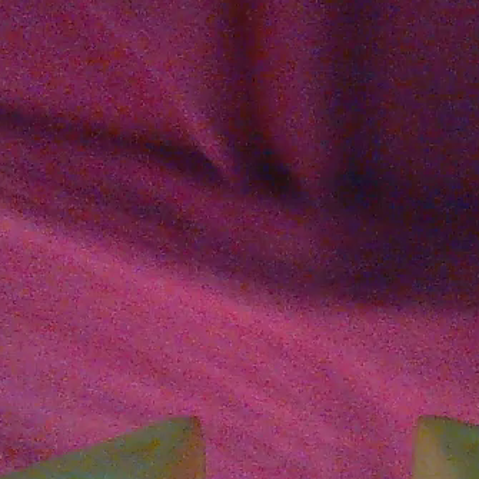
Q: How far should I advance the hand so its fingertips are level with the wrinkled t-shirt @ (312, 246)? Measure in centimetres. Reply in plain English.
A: In the pointing direction, the distance still to close between the jaws and the wrinkled t-shirt @ (312, 246) is 5.0 cm.
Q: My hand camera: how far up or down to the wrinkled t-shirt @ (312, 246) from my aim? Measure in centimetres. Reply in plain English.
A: In the wrist camera image, the vertical offset of the wrinkled t-shirt @ (312, 246) from the gripper's pointing line is 1.2 cm up.
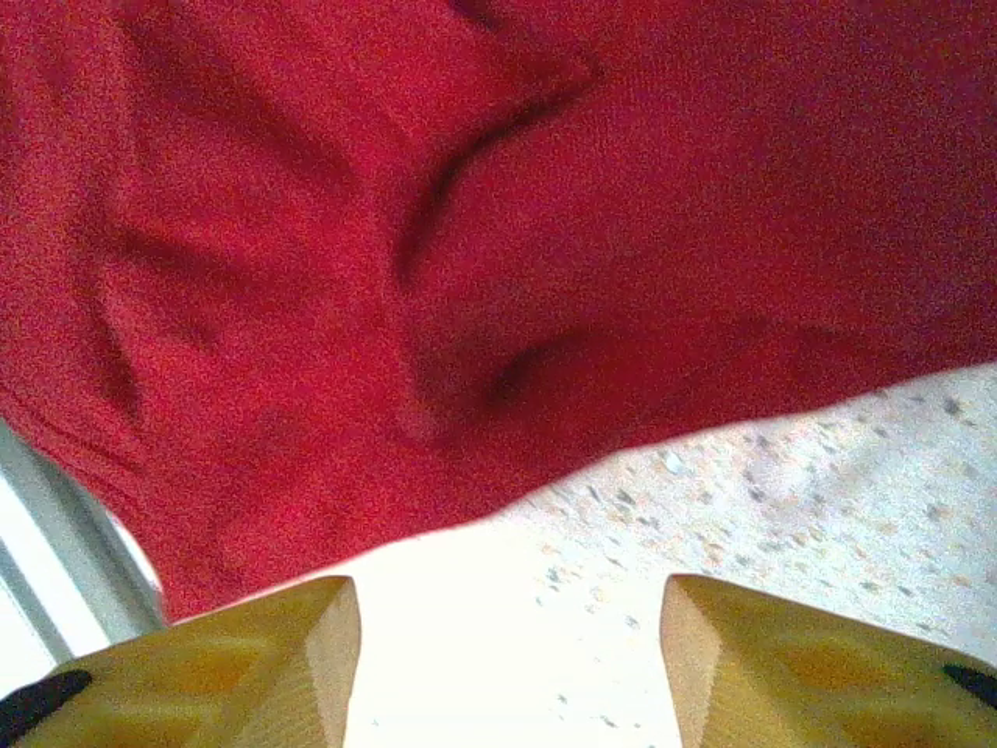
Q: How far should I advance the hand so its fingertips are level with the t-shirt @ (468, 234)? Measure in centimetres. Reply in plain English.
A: In the pointing direction, the distance still to close between the jaws and the t-shirt @ (468, 234) is 5.9 cm.
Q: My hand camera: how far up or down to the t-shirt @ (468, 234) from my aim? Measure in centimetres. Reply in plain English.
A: In the wrist camera image, the vertical offset of the t-shirt @ (468, 234) from the gripper's pointing line is 4.3 cm up.
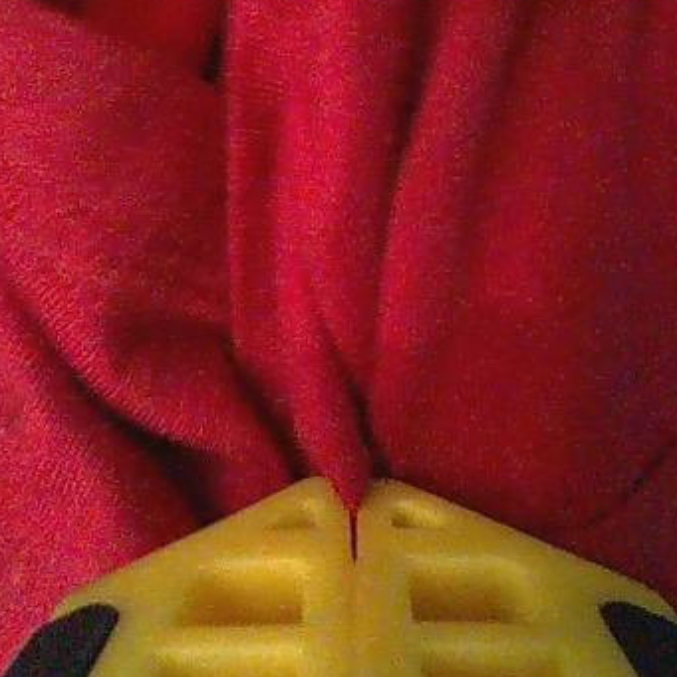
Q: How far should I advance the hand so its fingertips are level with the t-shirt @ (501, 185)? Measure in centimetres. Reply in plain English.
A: In the pointing direction, the distance still to close between the jaws and the t-shirt @ (501, 185) is 2.2 cm.
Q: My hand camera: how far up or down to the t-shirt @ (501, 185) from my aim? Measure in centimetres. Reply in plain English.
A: In the wrist camera image, the vertical offset of the t-shirt @ (501, 185) from the gripper's pointing line is 3.4 cm up.
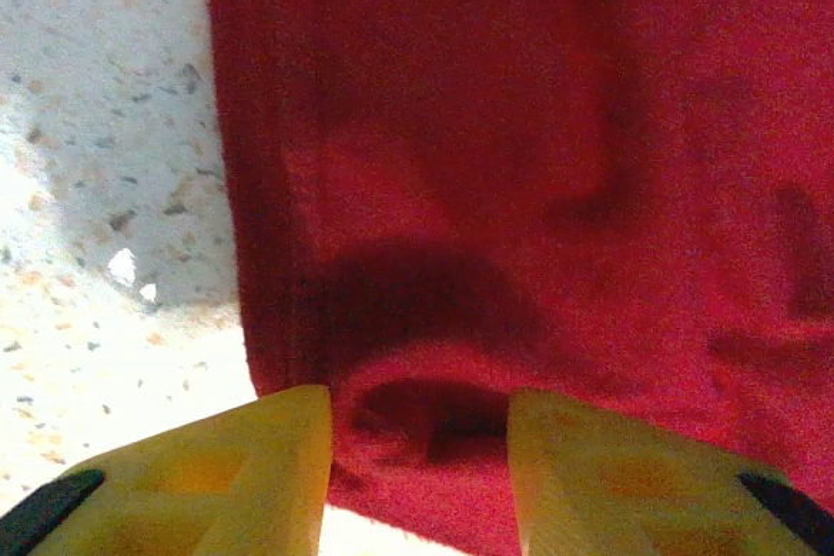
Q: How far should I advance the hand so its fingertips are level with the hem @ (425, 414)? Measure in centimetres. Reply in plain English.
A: In the pointing direction, the distance still to close between the jaws and the hem @ (425, 414) is 1.2 cm.
